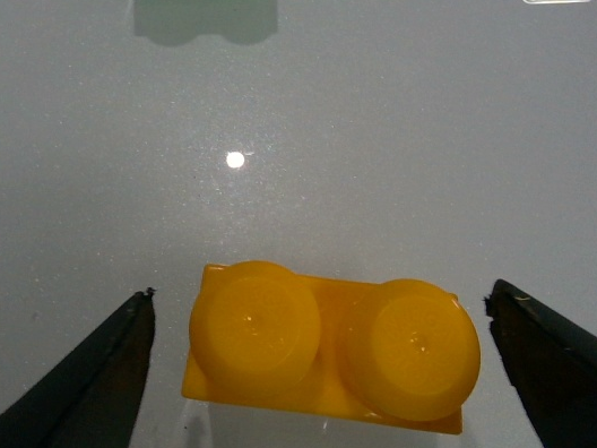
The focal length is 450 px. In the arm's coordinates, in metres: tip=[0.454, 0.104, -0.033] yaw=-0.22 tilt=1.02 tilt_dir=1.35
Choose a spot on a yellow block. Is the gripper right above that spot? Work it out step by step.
Yellow block: at (330, 347)
Spot straight below the gripper: (307, 285)
Offset right in the image ≈ 0.005 m
Offset up in the image ≈ -0.012 m
Image right, in the arm's axes = (cos(yaw), sin(yaw)) = (cos(-0.22), sin(-0.22)) = (0.976, -0.218)
Image up, in the arm's axes = (-sin(yaw), cos(yaw)) = (0.218, 0.976)
Move = offset right · image right + offset up · image up = 0.005 · (0.976, -0.218) + (-0.012) · (0.218, 0.976) = (0.002, -0.013) m
Goal = tip + move = (0.454, 0.104) + (0.002, -0.013) = (0.456, 0.091) m
Length of the move = √(0.002² + (-0.013)²) = 0.013 m
Lined up (within 0.02 m)? 0.013 < 0.02, so yes
